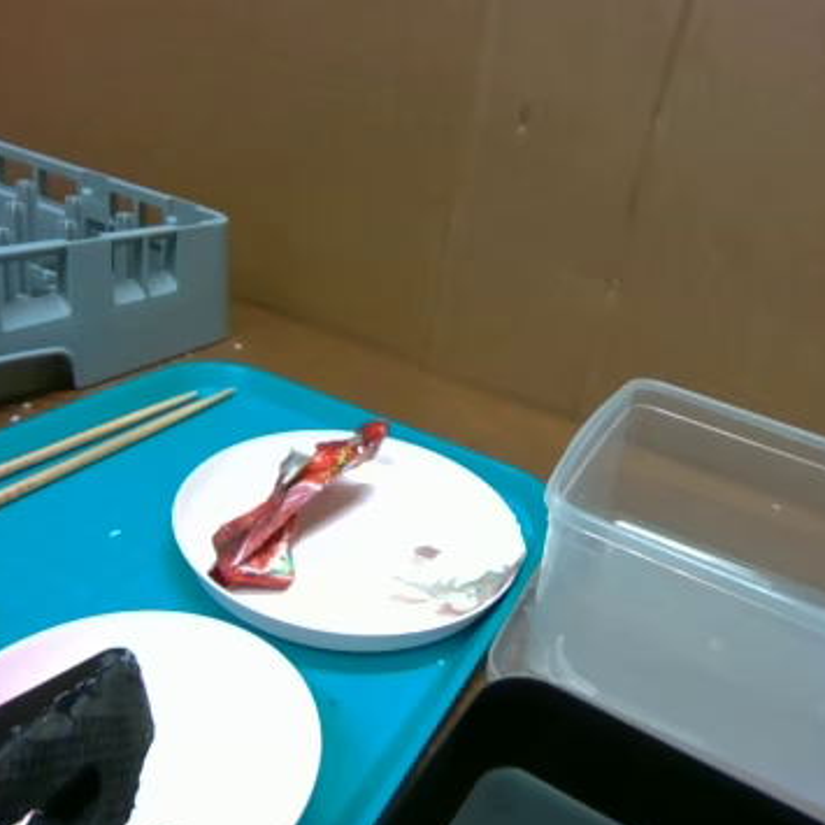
Does the right side of the frame lie nearer to the wooden chopstick at x=49, y=475 than the left side does?
A) yes
B) no
=> B) no
Nudging the wooden chopstick at x=49, y=475 sideways with fingers on its right side in the camera's view: toward the gripper or away from the gripper?
A) away from the gripper
B) toward the gripper
=> A) away from the gripper
